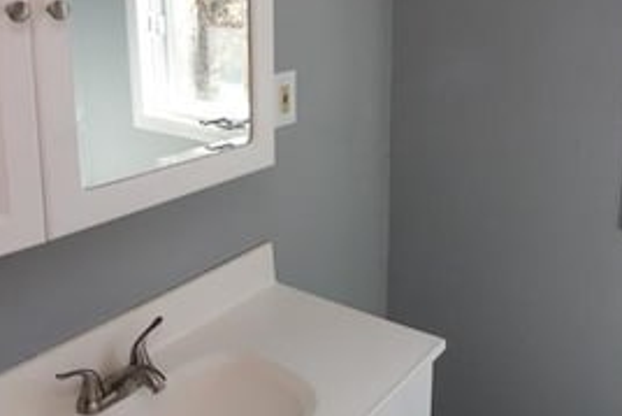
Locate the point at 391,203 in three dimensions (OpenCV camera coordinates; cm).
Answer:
(25, -2, 205)

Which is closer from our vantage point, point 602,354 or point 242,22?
point 242,22

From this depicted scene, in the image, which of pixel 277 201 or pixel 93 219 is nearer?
pixel 93 219

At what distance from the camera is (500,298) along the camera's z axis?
192 centimetres

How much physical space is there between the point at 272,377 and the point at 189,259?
301mm

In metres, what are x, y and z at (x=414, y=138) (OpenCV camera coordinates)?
(0.30, -0.21, 1.94)

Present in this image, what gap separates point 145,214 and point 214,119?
22 cm

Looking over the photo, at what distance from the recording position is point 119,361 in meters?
1.29

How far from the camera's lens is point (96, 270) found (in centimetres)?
124

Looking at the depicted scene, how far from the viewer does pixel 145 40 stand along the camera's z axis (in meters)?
1.14

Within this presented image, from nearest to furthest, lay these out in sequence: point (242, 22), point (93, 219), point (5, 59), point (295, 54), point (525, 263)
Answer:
point (5, 59) → point (93, 219) → point (242, 22) → point (295, 54) → point (525, 263)

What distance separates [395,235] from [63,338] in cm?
111

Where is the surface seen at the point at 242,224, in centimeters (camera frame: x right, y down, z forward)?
(-15, 3, 152)

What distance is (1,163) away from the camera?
914mm

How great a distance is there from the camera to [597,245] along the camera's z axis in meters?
1.71

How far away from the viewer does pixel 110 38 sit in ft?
3.53

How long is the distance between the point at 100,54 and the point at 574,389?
152 centimetres

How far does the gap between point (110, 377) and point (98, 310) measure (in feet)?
0.39

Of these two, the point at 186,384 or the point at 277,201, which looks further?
the point at 277,201

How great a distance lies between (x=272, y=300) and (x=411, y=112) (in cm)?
72

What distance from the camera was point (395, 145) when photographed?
6.49ft

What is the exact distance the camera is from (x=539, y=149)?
1.73 metres

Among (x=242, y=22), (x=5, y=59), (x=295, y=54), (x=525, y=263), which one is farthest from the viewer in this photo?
(x=525, y=263)
